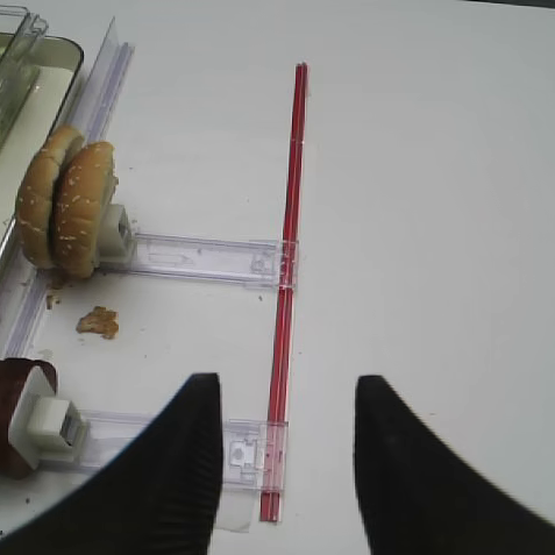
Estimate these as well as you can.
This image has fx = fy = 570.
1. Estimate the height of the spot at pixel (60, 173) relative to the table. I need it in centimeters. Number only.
8.2
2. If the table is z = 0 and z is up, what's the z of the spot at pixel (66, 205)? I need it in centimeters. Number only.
8.0
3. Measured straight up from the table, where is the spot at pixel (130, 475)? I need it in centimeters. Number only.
24.9
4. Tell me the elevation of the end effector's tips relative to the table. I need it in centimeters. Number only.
21.6
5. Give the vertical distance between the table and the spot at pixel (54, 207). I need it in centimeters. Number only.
7.4
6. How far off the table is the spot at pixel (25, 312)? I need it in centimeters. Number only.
0.0
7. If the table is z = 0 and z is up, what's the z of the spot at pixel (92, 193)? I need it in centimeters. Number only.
8.4
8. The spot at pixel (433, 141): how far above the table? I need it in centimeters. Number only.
0.0
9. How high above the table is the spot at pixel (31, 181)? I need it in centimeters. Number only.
8.7
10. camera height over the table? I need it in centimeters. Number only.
33.2
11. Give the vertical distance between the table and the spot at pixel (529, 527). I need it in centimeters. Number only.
26.2
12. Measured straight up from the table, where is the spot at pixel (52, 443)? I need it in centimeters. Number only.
3.2
